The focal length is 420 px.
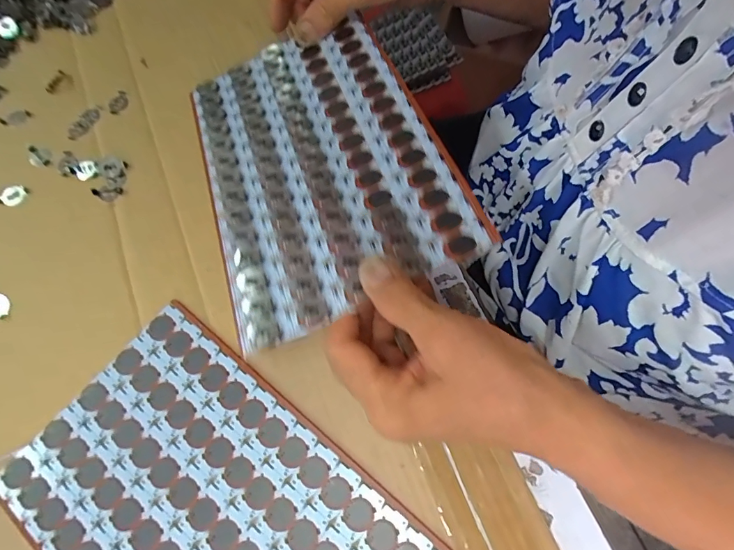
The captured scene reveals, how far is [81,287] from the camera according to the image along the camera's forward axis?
344 mm

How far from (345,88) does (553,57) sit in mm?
145

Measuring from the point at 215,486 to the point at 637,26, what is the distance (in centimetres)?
35.1

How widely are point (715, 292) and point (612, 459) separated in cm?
8.9

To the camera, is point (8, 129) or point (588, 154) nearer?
point (588, 154)

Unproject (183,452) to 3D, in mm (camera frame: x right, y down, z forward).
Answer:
(-115, 112, 266)

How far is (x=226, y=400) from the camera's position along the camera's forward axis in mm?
275

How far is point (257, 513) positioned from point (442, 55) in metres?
0.754

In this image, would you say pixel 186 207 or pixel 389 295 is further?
pixel 186 207

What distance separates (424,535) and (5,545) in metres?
0.261

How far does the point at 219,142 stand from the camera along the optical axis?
0.321 m

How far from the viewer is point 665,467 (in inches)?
6.90

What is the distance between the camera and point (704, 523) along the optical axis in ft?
0.571

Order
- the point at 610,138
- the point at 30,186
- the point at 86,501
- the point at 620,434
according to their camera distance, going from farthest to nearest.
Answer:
the point at 30,186 > the point at 86,501 > the point at 610,138 > the point at 620,434

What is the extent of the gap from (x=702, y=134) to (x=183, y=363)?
1.033ft

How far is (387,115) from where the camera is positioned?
285mm

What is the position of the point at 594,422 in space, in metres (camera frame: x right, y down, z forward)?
(0.099, 0.064, 0.178)

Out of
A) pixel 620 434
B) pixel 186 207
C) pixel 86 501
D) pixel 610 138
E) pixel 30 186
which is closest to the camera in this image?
pixel 620 434

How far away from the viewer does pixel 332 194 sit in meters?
0.267

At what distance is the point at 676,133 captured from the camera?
192mm

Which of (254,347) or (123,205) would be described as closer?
(254,347)

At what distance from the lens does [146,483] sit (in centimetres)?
26.2

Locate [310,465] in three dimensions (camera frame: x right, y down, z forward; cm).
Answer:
(-3.5, 11.8, 25.8)
